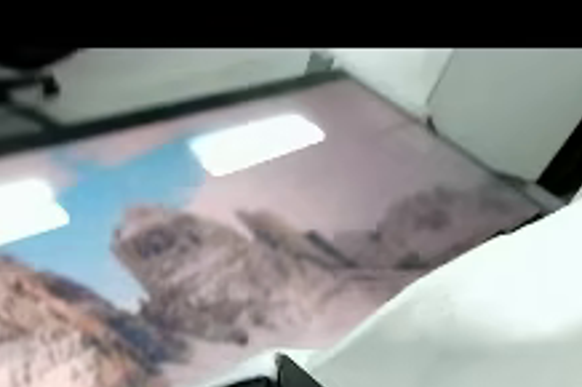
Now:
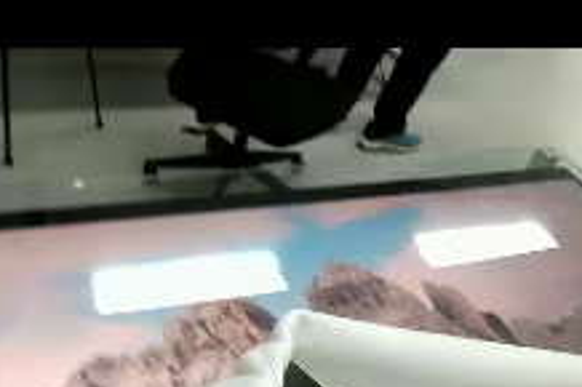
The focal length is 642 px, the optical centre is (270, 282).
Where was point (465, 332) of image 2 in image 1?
[293, 258]
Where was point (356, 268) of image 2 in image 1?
[160, 209]
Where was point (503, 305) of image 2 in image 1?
[320, 220]
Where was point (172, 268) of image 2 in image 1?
out of view
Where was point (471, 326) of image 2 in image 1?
[296, 251]
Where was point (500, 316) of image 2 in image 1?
[321, 233]
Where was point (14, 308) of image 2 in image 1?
out of view
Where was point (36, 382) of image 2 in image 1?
out of view
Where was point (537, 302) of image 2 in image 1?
[351, 211]
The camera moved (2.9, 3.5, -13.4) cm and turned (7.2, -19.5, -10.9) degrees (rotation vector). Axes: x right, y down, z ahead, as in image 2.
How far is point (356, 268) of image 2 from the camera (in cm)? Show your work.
Match in image 1: (160, 209)
Lens distortion: small
Without the rotation = (160, 209) rotated by (-7.2, 19.5, 10.9) degrees = (388, 292)
Disparity in x = 388 − 356 = 32 px
Pixels from centre = 388 − 270 = 118 px
Depth = (focal length × move right − pixels from centre × move ahead) ÷ disparity = (642 × 2.9 − 118 × (-13.4)) ÷ 32 = (1861.8 − (-1581.2)) ÷ 32 = 3443 ÷ 32 = 107.6 cm
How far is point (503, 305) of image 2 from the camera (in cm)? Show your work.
Match in image 1: (320, 220)
Lens distortion: small
Without the rotation = (320, 220) rotated by (-7.2, 19.5, 10.9) degrees = (558, 333)
Disparity in x = 558 − 503 = 55 px
Pixels from centre = 558 − 270 = 288 px
Depth = (focal length × move right − pixels from centre × move ahead) ÷ disparity = (642 × 2.9 − 288 × (-13.4)) ÷ 55 = (1861.8 − (-3859.2)) ÷ 55 = 5721 ÷ 55 = 104.0 cm
